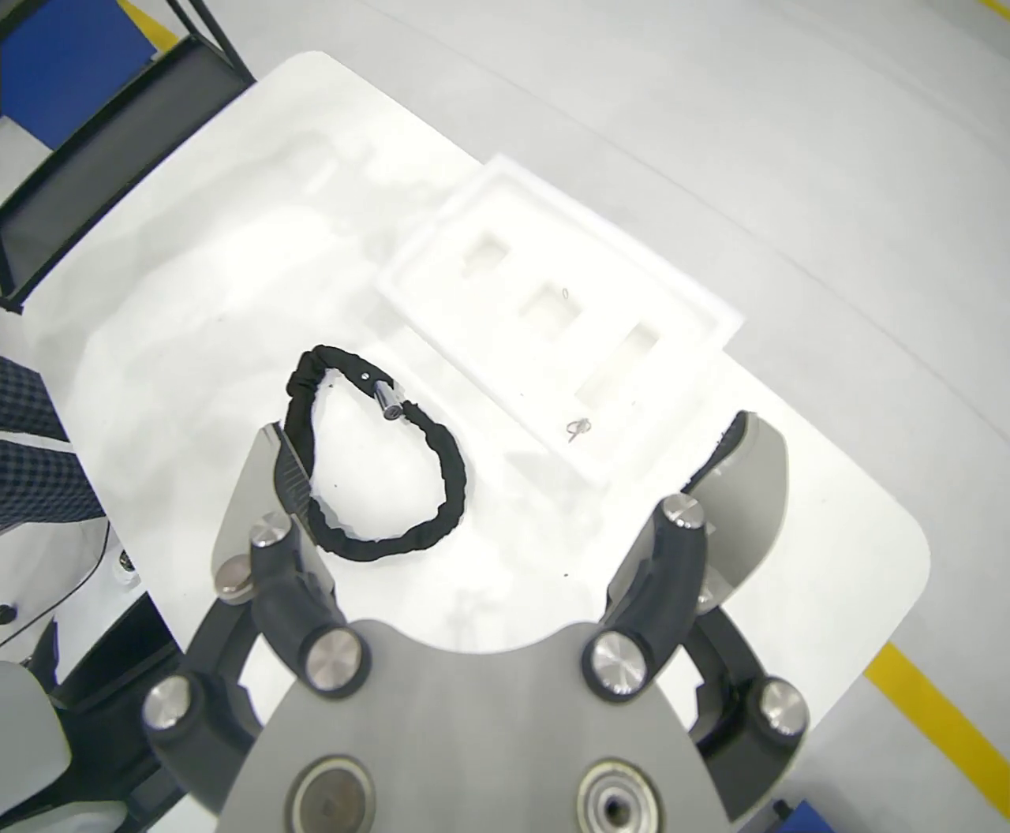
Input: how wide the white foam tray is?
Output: The white foam tray: about 20.7 cm.
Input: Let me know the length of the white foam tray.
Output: I'd put the white foam tray at 30.2 cm.
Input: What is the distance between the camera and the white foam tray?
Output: It's 36.1 cm away.
